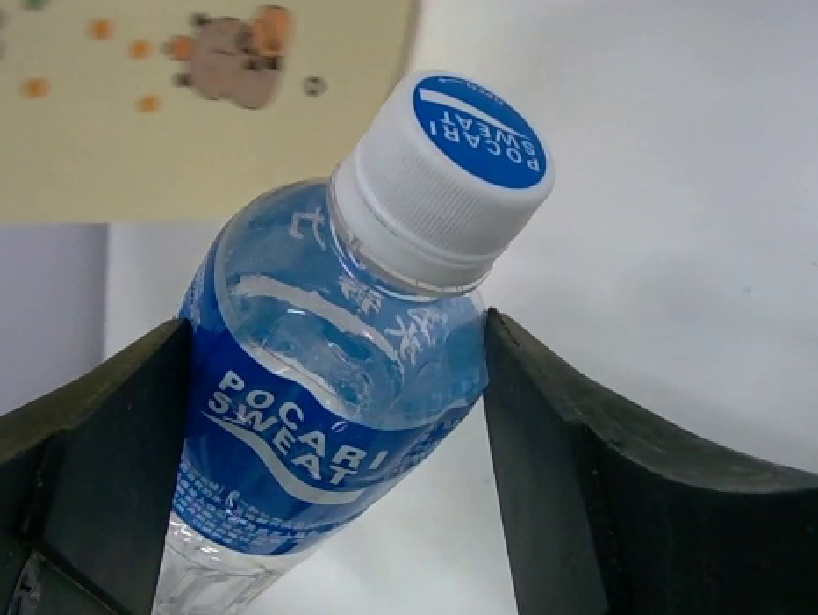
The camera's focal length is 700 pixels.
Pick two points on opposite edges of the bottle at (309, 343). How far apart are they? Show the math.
True size ~ 5.8 cm
Opposite edges: (213, 247), (423, 457)
Size in pixels = sqrt((423 - 213)**2 + (457 - 247)**2) = 297 px
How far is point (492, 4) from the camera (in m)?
0.268
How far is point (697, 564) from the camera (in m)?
0.055
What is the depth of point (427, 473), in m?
0.293
